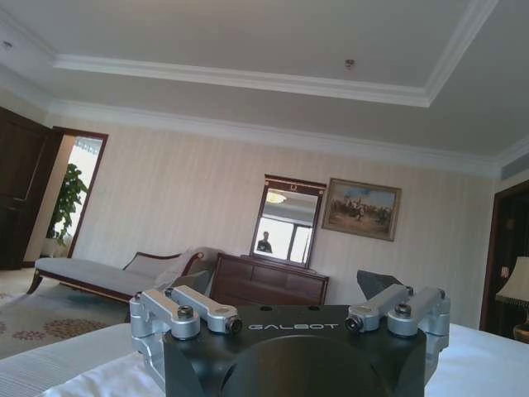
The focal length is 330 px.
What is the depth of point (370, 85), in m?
2.846
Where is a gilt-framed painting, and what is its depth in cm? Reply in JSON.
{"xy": [362, 209], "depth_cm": 363.3}
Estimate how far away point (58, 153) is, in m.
4.539
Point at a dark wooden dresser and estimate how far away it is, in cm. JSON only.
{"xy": [268, 288], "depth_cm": 320.4}
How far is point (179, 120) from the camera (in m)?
4.208
